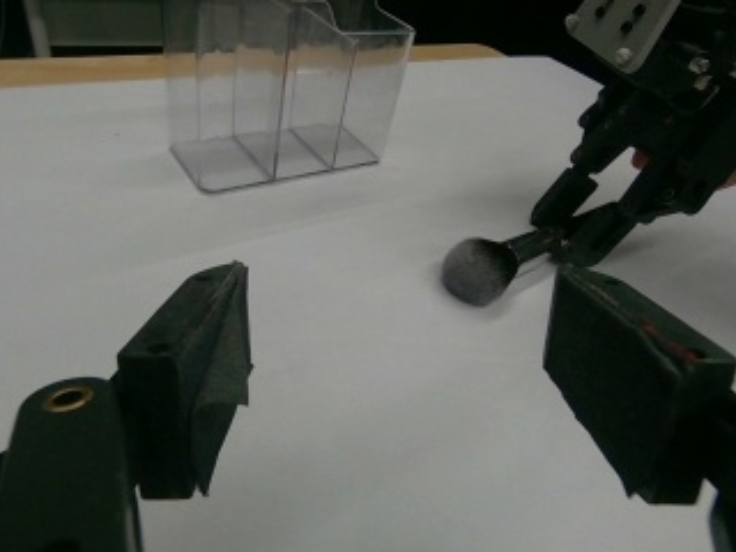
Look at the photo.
depth from camera for the spot at (548, 511)

Approximately 176 millimetres

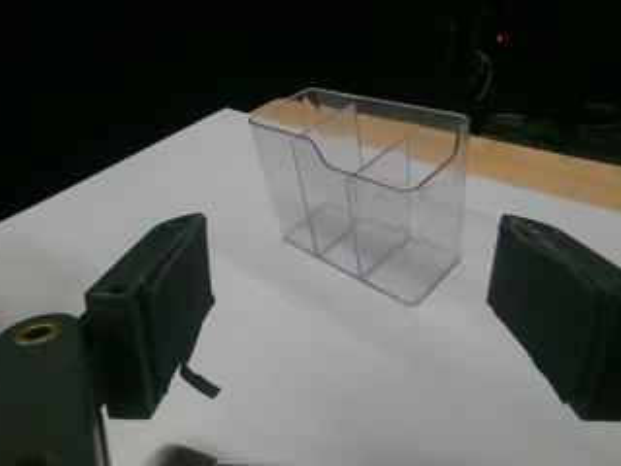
depth from camera for the spot at (616, 237)

Approximately 274 millimetres

